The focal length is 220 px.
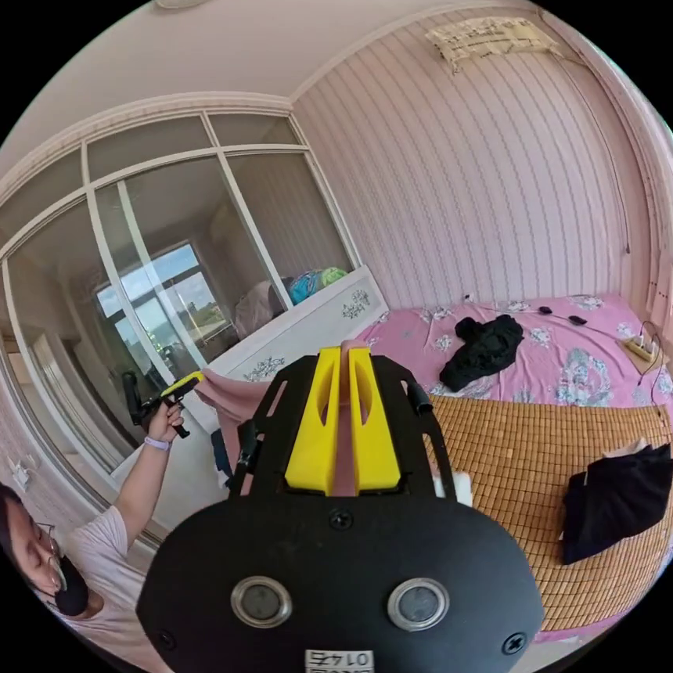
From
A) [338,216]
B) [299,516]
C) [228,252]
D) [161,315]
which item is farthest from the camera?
[338,216]

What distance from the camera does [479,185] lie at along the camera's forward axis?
1.16m

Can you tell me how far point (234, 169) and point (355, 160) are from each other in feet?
3.41

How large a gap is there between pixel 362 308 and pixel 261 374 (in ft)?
3.72

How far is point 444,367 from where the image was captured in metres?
1.17

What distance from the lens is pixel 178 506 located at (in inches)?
37.62

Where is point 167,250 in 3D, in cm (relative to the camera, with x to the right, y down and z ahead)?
(-110.3, -57.6, 113.7)

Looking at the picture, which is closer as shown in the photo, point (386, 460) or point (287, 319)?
point (386, 460)

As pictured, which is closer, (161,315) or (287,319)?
(161,315)

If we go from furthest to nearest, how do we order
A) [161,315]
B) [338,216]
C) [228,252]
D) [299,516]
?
1. [338,216]
2. [228,252]
3. [161,315]
4. [299,516]

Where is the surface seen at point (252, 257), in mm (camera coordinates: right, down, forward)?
(-638, -605, 1548)

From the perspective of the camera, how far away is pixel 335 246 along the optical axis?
6.950ft

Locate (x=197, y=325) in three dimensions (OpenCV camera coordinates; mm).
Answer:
(-908, -77, 1278)

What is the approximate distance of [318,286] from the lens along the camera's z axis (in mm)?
1987

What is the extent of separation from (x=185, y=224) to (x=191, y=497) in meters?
1.84

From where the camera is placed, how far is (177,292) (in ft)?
3.93

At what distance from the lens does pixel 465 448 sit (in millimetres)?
727

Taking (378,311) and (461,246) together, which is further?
(378,311)

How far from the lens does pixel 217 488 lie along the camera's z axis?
115.1 cm

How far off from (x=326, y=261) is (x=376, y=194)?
0.79 meters

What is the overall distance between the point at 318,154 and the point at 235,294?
1.62 metres

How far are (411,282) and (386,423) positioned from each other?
6.865ft

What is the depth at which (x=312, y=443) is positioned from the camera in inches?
2.66
